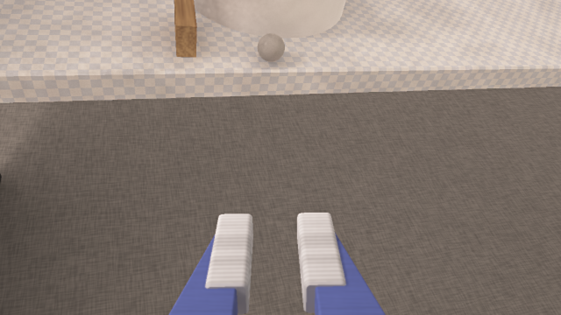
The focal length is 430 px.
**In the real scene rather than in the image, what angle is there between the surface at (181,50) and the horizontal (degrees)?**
90°

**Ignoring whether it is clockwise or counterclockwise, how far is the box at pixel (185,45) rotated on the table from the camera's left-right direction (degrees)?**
79°

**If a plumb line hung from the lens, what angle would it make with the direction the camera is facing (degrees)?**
45°

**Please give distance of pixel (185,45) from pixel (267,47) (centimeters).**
7.2cm

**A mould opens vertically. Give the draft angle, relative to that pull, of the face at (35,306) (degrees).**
90°

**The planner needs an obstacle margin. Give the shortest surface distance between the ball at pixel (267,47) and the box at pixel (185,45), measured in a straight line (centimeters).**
5.5cm

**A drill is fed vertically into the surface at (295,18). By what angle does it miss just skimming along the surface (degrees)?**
0°

